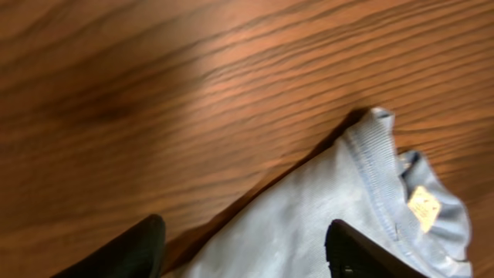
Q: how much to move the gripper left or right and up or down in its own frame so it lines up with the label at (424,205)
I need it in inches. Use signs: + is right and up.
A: 4.7, -1.6
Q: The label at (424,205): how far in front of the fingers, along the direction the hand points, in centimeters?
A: 6.1
